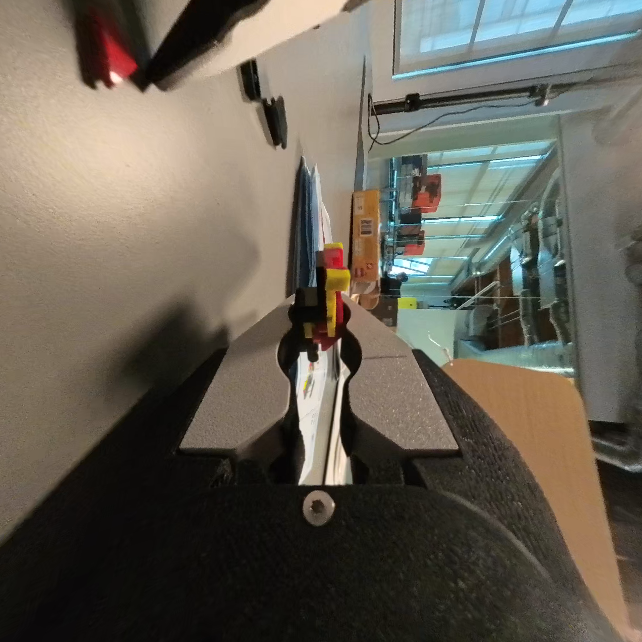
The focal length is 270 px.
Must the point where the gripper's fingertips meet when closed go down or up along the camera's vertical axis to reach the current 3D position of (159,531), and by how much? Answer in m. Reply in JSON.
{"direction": "down", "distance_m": 0.050}

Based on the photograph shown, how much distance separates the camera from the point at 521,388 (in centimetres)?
42.3

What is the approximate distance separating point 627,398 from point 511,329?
2.789 meters

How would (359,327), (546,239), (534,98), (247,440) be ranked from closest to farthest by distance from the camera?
(247,440)
(359,327)
(534,98)
(546,239)

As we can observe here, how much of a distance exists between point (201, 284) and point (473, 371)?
0.439 m

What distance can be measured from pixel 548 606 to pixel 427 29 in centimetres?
372.7

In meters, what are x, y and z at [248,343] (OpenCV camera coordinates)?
(-0.026, 0.008, 0.098)

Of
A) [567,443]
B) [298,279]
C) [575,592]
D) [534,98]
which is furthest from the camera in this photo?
[534,98]

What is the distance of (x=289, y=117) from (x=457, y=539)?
0.226 metres

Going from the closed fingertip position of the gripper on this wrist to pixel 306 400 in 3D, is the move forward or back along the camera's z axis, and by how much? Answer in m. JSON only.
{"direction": "forward", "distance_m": 0.071}

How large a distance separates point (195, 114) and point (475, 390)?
18.16 inches

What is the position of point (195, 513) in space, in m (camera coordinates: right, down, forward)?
(-0.023, 0.035, 0.049)

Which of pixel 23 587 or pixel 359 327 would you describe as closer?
pixel 23 587

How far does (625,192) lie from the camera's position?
2.440 m

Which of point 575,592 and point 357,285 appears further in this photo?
point 357,285

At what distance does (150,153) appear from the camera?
0.264ft

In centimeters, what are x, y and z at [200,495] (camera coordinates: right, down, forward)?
(-2.3, 3.4, 5.2)

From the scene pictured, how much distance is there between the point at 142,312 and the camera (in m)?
0.080

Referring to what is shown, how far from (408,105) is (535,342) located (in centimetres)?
432.2

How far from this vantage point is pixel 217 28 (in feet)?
0.233

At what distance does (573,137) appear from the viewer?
265.7 cm

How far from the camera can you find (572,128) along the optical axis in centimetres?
267.3

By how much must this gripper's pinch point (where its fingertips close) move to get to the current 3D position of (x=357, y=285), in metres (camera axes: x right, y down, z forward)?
(0.060, -0.045, 0.292)

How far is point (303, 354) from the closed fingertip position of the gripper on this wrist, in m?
0.066

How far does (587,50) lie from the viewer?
8.050ft

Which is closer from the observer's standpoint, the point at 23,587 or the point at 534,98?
the point at 23,587

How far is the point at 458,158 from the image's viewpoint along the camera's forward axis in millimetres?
3856
